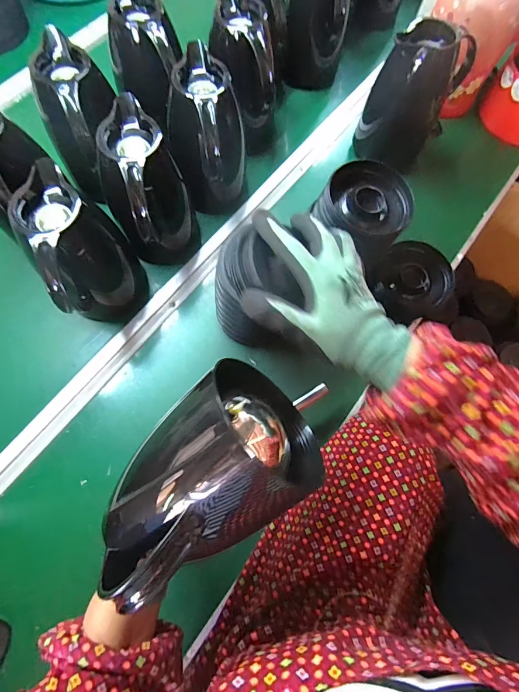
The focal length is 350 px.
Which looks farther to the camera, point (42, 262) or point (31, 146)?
point (31, 146)

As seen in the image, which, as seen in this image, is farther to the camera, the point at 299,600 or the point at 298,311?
the point at 299,600

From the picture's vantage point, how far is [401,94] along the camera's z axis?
57.5 cm

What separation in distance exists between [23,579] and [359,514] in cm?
44.0

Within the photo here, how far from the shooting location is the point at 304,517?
432 mm

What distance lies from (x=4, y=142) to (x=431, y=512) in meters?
0.701

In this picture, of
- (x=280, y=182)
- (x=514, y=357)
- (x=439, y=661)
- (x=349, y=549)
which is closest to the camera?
(x=439, y=661)

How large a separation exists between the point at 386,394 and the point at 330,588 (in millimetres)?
242

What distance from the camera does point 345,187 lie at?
19.70 inches

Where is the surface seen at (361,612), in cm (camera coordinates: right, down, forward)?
(10.8, 28.2, 36.6)

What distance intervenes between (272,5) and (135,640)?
2.828 ft

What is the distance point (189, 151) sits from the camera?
0.565 m

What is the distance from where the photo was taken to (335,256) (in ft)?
1.067

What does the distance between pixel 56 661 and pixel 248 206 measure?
2.065ft

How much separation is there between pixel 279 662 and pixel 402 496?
0.217 meters

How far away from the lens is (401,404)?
276 millimetres

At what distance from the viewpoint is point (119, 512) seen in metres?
0.313

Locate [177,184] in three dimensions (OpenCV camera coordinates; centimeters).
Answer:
(-12.1, -23.7, 51.0)

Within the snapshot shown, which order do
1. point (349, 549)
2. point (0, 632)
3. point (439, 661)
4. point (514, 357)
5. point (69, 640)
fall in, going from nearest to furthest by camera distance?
point (439, 661) → point (69, 640) → point (349, 549) → point (0, 632) → point (514, 357)

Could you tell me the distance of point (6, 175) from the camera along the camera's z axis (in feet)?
1.403

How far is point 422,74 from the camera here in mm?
542

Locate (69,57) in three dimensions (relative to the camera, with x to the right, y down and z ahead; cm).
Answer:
(-26.6, -40.4, 48.4)

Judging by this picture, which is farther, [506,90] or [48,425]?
[506,90]
